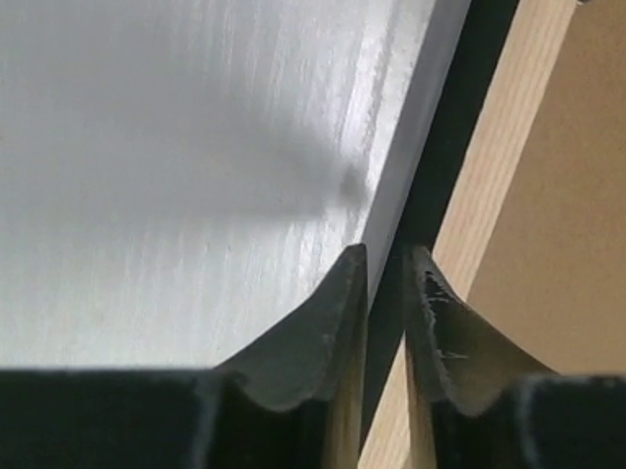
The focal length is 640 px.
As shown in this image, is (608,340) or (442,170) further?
(608,340)

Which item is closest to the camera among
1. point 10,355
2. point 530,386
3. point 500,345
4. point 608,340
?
point 530,386

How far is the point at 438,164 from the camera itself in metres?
0.147

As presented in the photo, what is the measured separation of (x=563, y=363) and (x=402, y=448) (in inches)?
2.20

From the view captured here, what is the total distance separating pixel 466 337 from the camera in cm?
9.1

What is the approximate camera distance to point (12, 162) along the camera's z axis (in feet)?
0.438

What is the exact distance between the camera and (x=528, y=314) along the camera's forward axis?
0.569 ft

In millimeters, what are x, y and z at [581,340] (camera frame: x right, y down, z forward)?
(79, 32, 183)

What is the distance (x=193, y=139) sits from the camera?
0.459 feet

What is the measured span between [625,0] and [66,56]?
12.2cm

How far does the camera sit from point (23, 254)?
14.2 cm

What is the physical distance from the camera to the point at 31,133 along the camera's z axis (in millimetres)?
132

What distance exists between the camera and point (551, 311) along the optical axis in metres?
0.175

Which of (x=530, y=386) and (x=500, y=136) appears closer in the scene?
(x=530, y=386)

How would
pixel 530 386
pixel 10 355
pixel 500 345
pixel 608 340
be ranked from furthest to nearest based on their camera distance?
pixel 608 340 → pixel 10 355 → pixel 500 345 → pixel 530 386

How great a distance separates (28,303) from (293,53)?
79mm

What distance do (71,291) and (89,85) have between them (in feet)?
0.152

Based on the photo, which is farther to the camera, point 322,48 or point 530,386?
point 322,48

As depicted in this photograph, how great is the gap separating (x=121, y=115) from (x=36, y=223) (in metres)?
0.029

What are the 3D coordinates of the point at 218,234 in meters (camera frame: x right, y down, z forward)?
(-0.021, 0.000, 0.151)

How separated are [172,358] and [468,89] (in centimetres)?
9.5

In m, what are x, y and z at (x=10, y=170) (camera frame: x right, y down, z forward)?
(-0.060, -0.013, 0.134)

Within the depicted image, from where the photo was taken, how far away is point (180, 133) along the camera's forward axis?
0.454 feet
